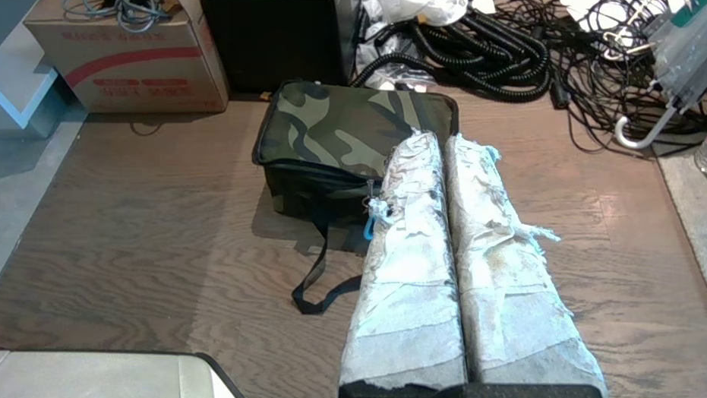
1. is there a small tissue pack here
No
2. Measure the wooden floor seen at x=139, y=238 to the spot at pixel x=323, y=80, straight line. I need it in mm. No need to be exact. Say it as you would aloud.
Four hundred sixty-eight millimetres
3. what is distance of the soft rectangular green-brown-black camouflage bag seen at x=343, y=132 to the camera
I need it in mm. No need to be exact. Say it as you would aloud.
Seven hundred ninety-one millimetres
